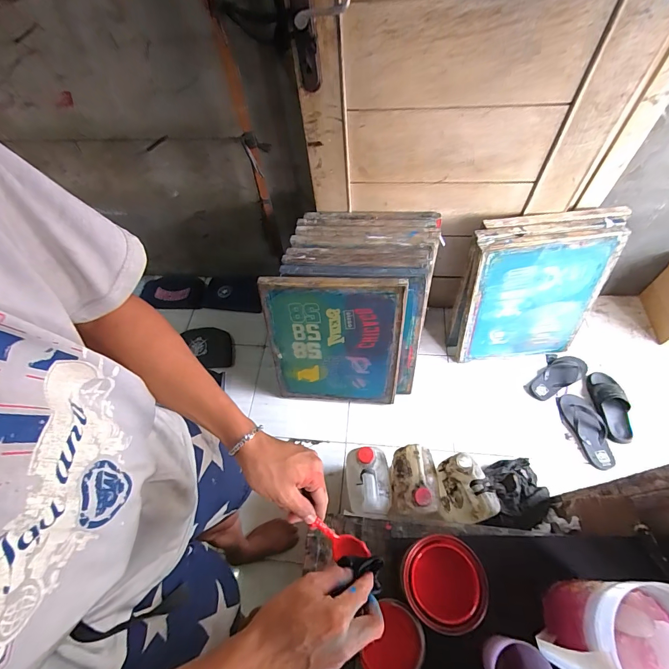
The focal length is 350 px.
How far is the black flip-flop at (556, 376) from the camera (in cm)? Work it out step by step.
Edge pixels: (526, 392), (581, 359)
True size ≈ 25.3 cm
Size in the image = √((581 - 526)² + (392 - 359)²) = 64 px
Depth = focal length × true size / size in the image = 350 × 25.3 / 64 = 138.4 cm
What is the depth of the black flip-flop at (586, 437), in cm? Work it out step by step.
Edge pixels: (564, 394), (611, 468)
True size ≈ 32.1 cm
Size in the image = √((611 - 564)² + (468 - 394)²) = 88 px
Depth = focal length × true size / size in the image = 350 × 32.1 / 88 = 127.7 cm
